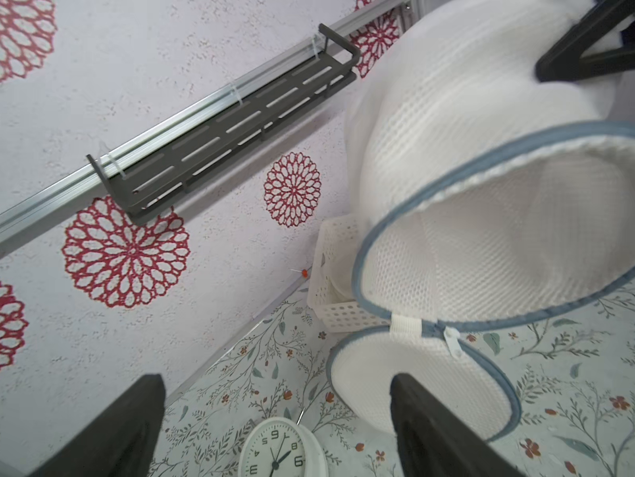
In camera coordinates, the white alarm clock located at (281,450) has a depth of 34.9 centimeters.
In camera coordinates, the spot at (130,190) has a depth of 35.9 centimeters.
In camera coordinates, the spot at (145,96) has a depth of 40.2 centimeters.
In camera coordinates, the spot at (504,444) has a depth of 34.4 centimeters.
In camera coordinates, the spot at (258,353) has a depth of 53.3 centimeters.
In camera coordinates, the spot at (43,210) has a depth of 34.3 centimeters.
